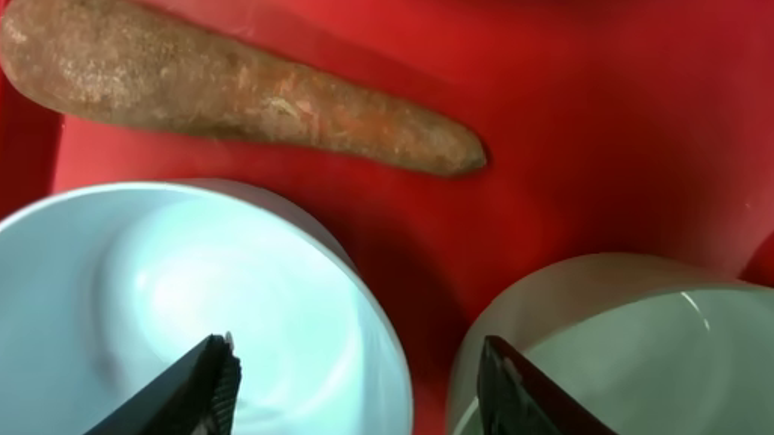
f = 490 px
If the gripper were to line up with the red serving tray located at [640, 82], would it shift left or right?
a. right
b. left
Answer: a.
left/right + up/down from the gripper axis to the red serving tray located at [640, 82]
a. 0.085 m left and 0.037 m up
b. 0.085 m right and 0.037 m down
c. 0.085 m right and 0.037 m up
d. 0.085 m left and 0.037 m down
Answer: c.
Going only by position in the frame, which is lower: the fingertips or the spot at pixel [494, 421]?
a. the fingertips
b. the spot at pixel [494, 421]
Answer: b.
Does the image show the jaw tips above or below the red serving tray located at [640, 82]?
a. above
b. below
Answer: b.
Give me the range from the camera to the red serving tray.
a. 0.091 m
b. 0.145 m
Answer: b.
